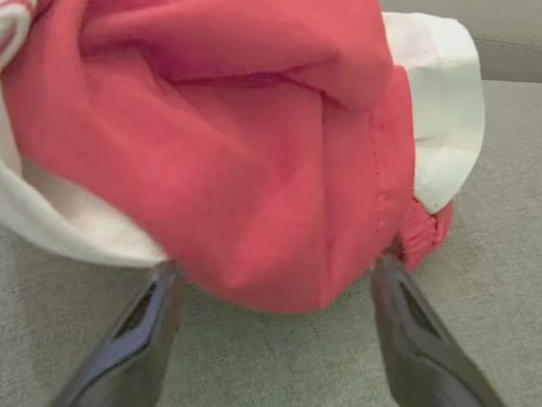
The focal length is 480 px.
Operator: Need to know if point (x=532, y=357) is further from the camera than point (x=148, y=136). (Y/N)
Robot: Y.
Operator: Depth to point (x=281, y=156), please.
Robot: 16.9 cm.
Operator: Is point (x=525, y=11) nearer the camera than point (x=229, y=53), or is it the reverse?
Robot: Point (x=229, y=53).
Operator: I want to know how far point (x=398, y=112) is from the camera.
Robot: 18.4 cm.
